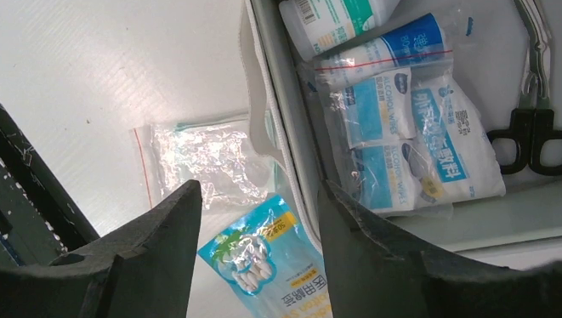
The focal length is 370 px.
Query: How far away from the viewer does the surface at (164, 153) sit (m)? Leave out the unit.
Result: 0.328
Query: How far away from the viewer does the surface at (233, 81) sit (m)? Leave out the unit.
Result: 0.307
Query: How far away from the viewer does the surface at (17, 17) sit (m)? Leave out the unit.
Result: 0.330
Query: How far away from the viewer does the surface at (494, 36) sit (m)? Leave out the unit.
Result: 0.260
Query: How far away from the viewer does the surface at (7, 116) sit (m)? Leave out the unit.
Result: 0.356
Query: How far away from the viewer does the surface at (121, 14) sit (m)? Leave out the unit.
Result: 0.312
